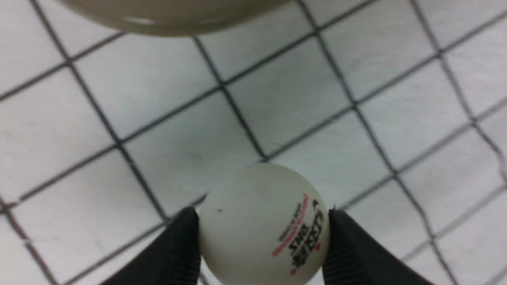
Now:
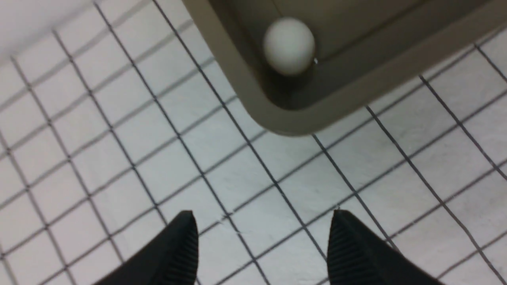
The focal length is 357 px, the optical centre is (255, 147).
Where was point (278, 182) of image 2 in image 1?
[124, 141]
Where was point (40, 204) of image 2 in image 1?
out of view
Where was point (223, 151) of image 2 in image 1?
[3, 78]
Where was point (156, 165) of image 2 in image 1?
out of view
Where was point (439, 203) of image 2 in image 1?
[389, 175]
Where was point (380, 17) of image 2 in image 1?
out of view
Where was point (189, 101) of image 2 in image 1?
out of view
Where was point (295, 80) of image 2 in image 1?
out of view
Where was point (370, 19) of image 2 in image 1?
out of view
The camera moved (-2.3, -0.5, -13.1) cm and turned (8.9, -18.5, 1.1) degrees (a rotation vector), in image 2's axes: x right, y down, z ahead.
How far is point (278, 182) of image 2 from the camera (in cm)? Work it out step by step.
In image 1: (124, 141)
Lens distortion: small
Corrected for the turn = (124, 141) rotated by (-8.9, 18.5, -1.1) degrees = (245, 197)
Disparity in x = 245 - 278 = -33 px
Pixels from centre = 245 - 255 = -10 px
Depth = (focal length × move right - pixels from centre × move ahead) / disparity = (357 × (-2.3) - (-10) × (-13.1)) / (-33) = (-821.1 - 131) / (-33) = -952.1 / (-33) = 28.9 cm
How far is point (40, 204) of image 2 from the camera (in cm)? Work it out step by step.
In image 1: out of view, so can't triangulate
Depth by eye ≈ 31.6 cm
